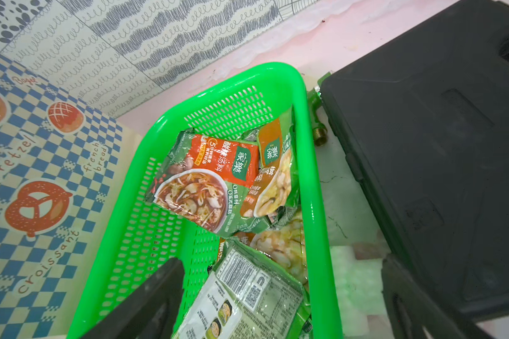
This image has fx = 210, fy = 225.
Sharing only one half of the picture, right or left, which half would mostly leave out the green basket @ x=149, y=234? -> Right
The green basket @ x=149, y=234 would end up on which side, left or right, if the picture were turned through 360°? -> Left
